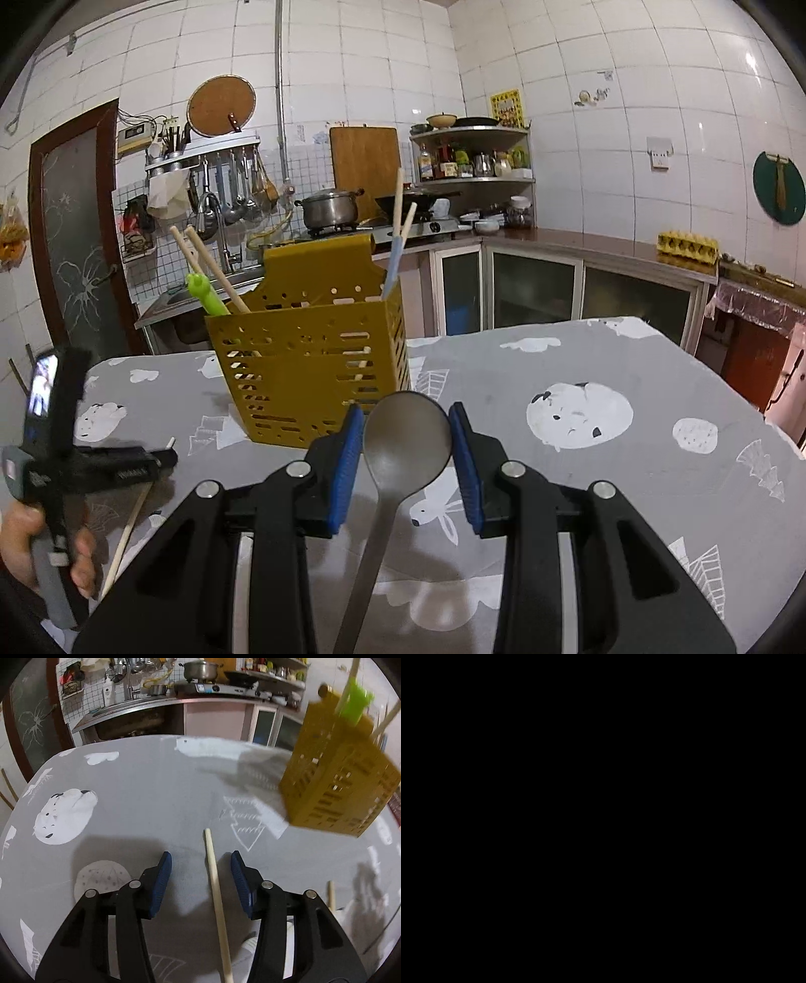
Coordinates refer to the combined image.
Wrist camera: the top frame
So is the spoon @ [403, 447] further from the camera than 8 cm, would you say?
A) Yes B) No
A) Yes
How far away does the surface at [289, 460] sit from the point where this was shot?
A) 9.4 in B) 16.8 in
A) 9.4 in
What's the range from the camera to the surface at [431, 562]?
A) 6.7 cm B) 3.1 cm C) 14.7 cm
C) 14.7 cm
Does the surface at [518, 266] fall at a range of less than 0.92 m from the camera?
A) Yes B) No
B) No
